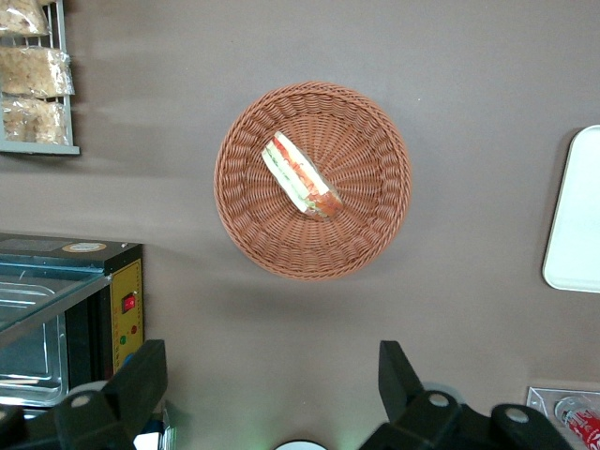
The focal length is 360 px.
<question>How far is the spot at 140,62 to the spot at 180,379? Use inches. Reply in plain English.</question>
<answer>The distance is about 21.7 inches.</answer>
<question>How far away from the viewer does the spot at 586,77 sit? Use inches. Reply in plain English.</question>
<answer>I'd say 21.6 inches.</answer>
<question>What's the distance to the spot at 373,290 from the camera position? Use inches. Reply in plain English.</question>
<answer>24.5 inches.</answer>
